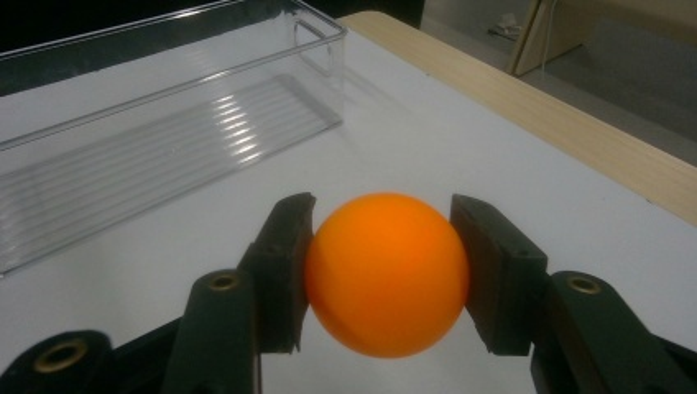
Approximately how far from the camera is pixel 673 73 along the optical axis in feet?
5.340

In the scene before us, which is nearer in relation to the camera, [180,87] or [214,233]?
[180,87]

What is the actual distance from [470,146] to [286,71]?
0.475ft

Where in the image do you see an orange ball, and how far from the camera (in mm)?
(387,273), 67 mm

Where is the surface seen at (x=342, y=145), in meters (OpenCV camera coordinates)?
(-0.003, -0.040, 0.269)

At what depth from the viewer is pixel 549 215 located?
0.226m

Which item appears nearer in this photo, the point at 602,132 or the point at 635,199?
the point at 635,199

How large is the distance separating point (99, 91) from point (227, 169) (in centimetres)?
10.8

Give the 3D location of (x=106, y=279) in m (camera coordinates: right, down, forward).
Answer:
(-0.132, 0.045, 0.194)

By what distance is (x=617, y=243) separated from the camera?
0.699 feet

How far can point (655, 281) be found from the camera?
7.73 inches

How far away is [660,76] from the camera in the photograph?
5.272 feet

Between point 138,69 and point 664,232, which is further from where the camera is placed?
point 138,69

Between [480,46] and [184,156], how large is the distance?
188.0 cm

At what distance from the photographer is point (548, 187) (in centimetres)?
24.3

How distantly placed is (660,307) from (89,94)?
1.231 feet

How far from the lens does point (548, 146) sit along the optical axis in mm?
271

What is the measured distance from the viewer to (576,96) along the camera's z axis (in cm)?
151.2

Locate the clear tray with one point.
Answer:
(150,156)
